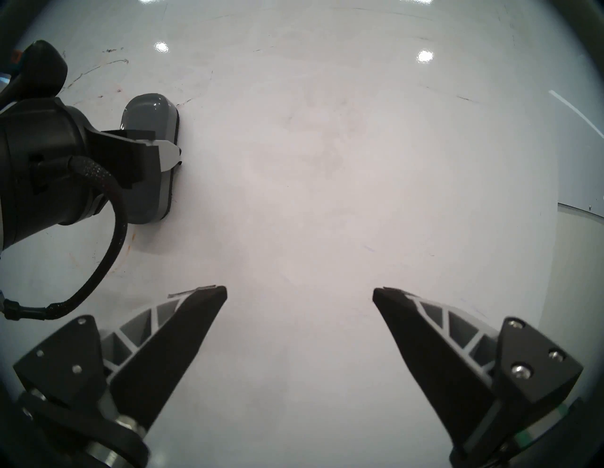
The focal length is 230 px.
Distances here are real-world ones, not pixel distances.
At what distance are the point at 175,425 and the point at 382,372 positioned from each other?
10.34 inches

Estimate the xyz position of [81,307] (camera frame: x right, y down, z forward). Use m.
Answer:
(-0.273, 0.099, 0.237)

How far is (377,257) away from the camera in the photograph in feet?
0.712

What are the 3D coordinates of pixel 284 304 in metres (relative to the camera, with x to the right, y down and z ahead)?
(-0.014, 0.074, 0.224)

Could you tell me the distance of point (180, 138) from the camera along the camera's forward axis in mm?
221

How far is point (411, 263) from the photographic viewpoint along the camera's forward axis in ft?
0.707

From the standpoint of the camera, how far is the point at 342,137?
0.700ft

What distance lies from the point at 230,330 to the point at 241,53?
286 millimetres

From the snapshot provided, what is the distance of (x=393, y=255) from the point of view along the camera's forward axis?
0.216 meters

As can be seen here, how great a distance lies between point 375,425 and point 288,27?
442mm

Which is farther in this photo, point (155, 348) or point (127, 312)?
point (127, 312)

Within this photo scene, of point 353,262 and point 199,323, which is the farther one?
point 353,262

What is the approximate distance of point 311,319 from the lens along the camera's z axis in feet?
0.733

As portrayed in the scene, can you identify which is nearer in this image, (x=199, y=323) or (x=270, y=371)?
(x=199, y=323)

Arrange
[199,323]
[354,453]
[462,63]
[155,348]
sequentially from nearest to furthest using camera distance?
[155,348] → [199,323] → [462,63] → [354,453]

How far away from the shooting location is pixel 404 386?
22.1 centimetres

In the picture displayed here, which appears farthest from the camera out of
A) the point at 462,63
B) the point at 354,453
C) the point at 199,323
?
the point at 354,453

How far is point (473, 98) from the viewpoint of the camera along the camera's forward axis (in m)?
0.203

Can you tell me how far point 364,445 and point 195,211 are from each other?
327 millimetres

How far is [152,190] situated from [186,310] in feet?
0.545

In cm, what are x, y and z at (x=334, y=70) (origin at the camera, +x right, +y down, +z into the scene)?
(3.5, -15.6, 21.0)

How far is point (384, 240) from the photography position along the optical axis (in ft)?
0.708

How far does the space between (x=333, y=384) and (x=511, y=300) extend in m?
0.214
